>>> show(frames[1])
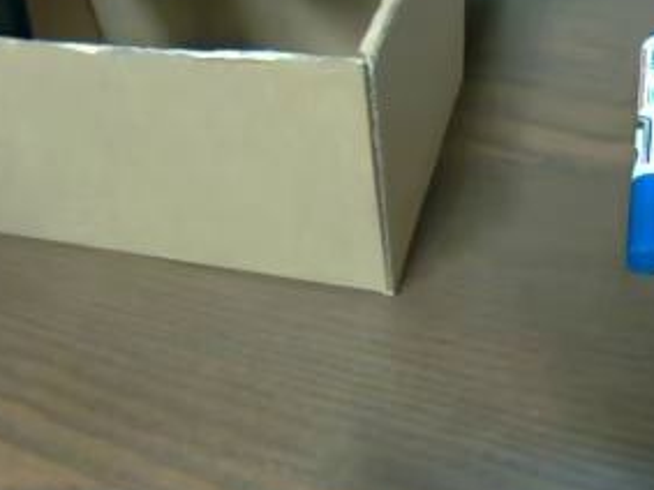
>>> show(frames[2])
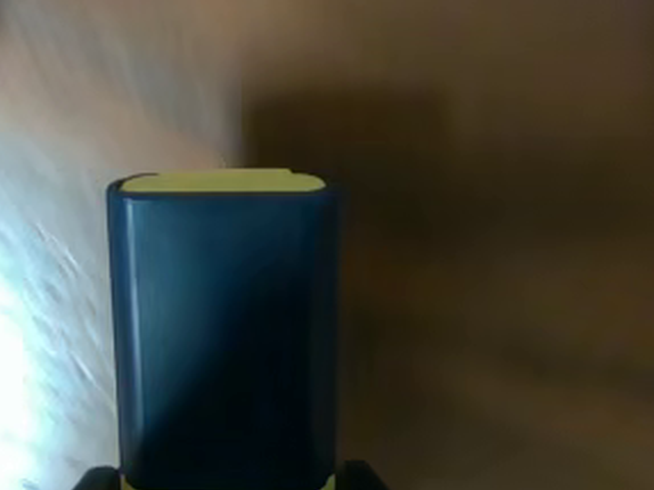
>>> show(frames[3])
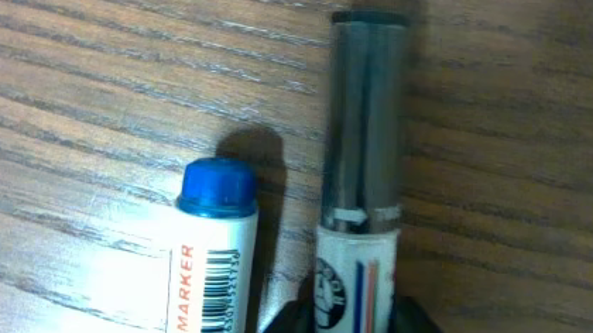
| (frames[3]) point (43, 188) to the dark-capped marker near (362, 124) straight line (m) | 0.07 |
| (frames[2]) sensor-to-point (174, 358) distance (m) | 0.07 |
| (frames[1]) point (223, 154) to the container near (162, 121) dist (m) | 0.02 |
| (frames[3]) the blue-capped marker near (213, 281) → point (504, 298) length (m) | 0.06 |
